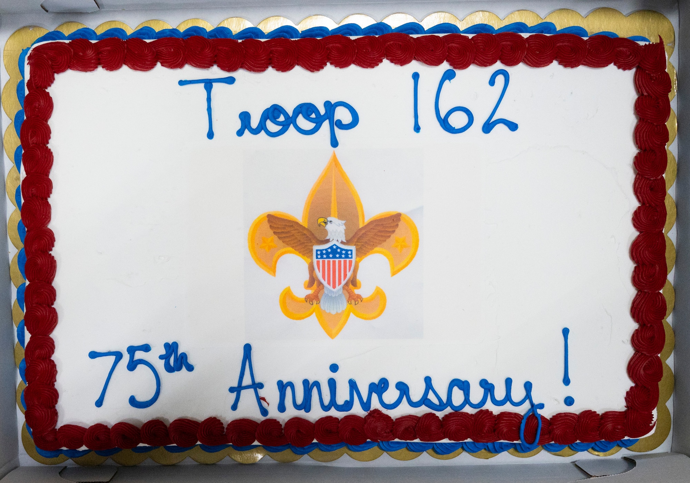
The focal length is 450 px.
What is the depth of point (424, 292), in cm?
31.1
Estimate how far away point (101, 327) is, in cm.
31.0
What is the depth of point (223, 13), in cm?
31.6
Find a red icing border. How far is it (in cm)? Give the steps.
Location: (314, 61)
Edge pixels: (25, 240), (662, 225)
Size in the image = sqrt((662 - 25)^2 + (240 - 225)^2) = 637 px
Real size: about 43.8 cm
Distance = focal length * real size / size in the image = 450 * 43.8 / 637 = 30.9 cm
